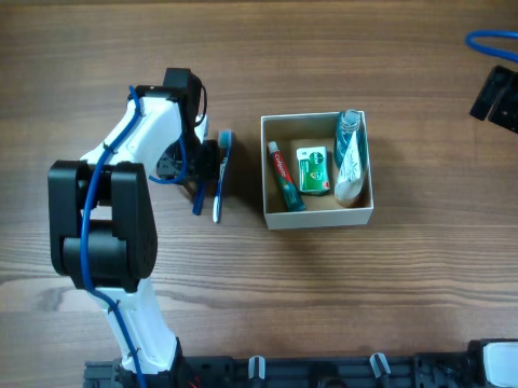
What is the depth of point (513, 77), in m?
0.590
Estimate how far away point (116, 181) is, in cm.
48.8
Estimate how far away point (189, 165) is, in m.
0.812
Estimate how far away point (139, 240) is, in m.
0.497
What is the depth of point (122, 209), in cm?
49.1
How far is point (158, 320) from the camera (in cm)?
64.0
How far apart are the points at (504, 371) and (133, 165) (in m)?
0.517
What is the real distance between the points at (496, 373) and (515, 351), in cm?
6.7
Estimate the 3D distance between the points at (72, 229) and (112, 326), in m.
0.154
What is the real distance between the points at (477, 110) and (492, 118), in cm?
3.1
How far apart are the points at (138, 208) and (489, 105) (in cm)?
43.8
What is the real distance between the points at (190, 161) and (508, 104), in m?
0.483
